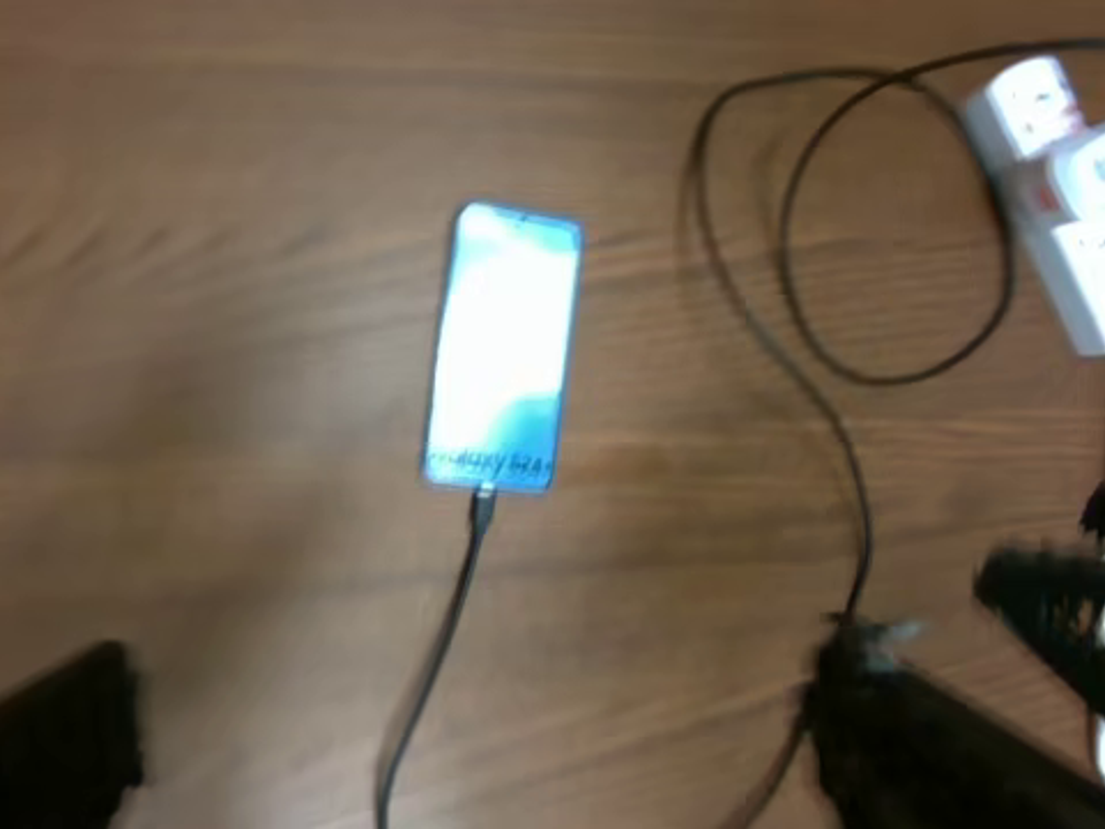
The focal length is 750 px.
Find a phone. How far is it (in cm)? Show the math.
Pixel: (500, 371)
Endpoints: (486, 486), (520, 211)
Span in the image = √((520 - 486)² + (486 - 211)²) = 277 px
True span ≈ 15.7 cm
Depth = focal length · true span / span in the image = 750 · 15.7 / 277 = 42.5 cm
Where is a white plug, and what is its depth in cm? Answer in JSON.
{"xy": [1053, 160], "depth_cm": 46.1}
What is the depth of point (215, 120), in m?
0.400
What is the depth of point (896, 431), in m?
0.493
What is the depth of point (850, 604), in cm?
48.3
